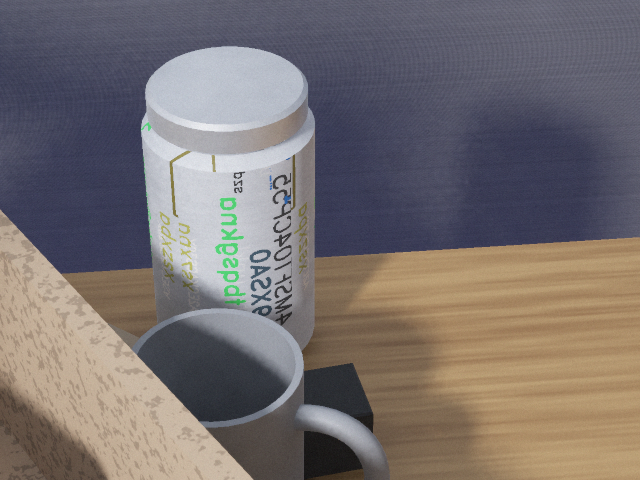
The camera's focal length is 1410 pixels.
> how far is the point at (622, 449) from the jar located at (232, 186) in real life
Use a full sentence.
The vector from the jar located at (232, 186) to the point at (622, 449) has a length of 208 millimetres.
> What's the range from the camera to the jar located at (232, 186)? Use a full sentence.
Seen from the camera, the jar located at (232, 186) lies at a depth of 584 millimetres.
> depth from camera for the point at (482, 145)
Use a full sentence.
In camera coordinates, the point at (482, 145) has a depth of 1138 millimetres.
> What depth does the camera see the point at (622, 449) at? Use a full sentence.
Relative to the camera, the point at (622, 449) sits at a depth of 620 millimetres.
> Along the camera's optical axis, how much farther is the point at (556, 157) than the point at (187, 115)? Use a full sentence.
The range offset of the point at (556, 157) beyond the point at (187, 115) is 576 millimetres.
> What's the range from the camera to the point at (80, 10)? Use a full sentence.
The point at (80, 10) has a depth from the camera of 1027 millimetres.
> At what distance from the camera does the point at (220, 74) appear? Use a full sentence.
From the look of it, the point at (220, 74) is 604 millimetres from the camera.
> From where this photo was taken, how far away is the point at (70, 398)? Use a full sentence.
The camera sees the point at (70, 398) at a depth of 529 millimetres.
